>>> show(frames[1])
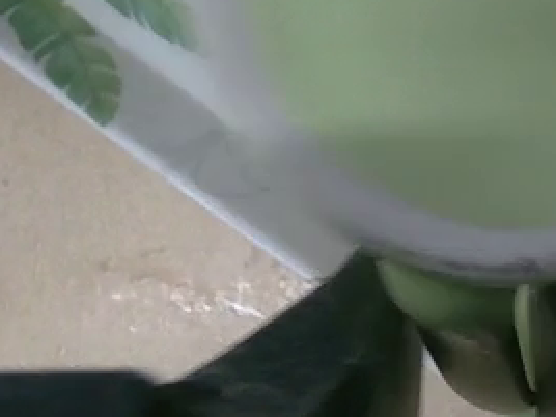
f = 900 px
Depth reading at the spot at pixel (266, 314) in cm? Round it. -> Approximately 22cm
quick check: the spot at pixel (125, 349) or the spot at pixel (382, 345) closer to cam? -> The spot at pixel (382, 345)
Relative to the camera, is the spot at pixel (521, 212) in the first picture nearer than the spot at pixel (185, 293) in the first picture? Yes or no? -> Yes
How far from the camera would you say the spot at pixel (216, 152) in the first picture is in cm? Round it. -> Approximately 20cm
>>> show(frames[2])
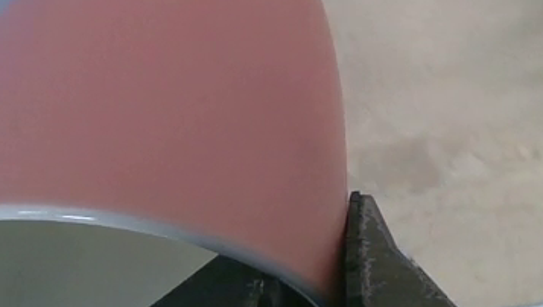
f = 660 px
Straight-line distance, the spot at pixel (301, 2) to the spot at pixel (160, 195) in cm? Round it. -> Approximately 7cm
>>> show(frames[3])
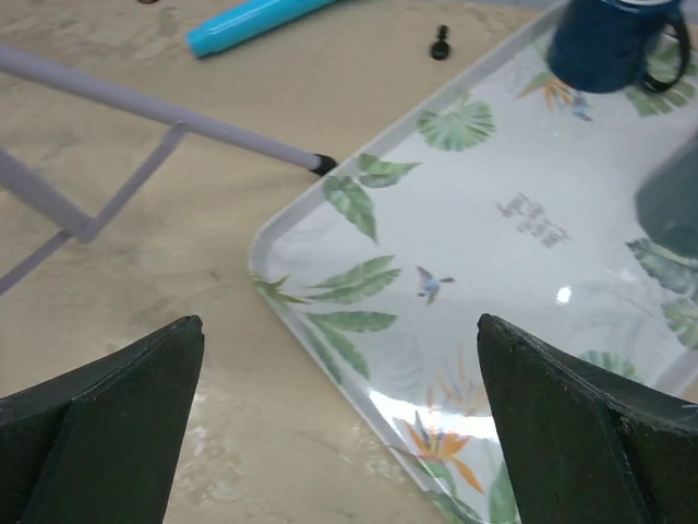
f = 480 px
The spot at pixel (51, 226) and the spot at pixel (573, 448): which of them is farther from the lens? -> The spot at pixel (51, 226)
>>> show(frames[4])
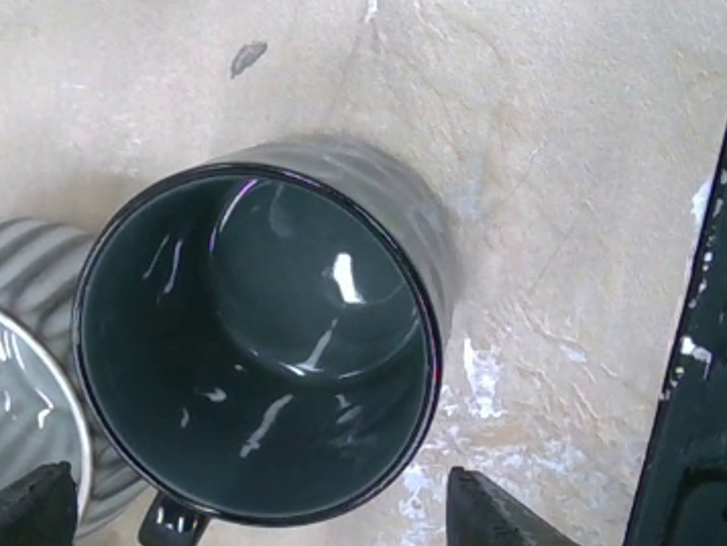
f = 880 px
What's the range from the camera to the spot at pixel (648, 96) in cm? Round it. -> Approximately 26cm
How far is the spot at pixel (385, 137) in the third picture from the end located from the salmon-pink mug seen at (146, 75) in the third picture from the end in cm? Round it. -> Approximately 21cm
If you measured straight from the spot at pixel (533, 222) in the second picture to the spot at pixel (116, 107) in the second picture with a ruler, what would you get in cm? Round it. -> Approximately 29cm
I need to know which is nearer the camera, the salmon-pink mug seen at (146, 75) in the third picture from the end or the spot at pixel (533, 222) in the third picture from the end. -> The salmon-pink mug seen at (146, 75) in the third picture from the end
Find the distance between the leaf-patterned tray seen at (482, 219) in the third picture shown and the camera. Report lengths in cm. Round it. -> Approximately 40cm
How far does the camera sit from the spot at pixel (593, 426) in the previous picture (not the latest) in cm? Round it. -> Approximately 8cm
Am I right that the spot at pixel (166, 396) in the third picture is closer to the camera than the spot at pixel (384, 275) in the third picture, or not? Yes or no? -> Yes
